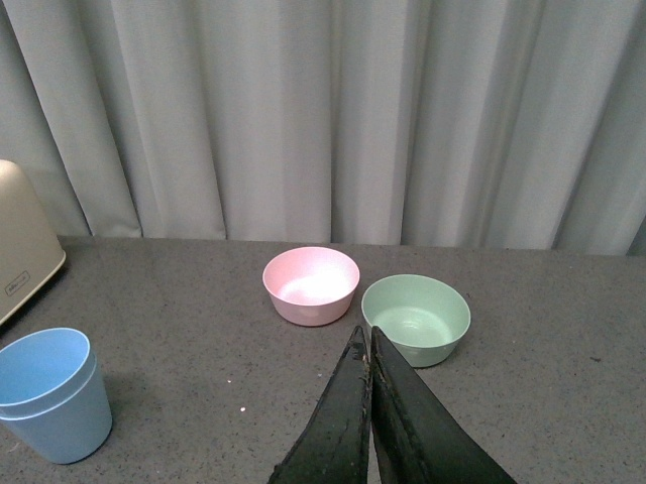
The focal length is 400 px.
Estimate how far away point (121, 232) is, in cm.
67.0
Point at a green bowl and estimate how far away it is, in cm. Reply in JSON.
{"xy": [422, 315], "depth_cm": 49.8}
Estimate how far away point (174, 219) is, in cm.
64.3
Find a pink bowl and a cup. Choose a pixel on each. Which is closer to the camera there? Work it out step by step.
Pink bowl: at (310, 281), depth ≈ 55.7 cm
Cup: at (55, 407), depth ≈ 29.6 cm
Comparison: 29.6 < 55.7
Answer: cup
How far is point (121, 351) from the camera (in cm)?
45.5
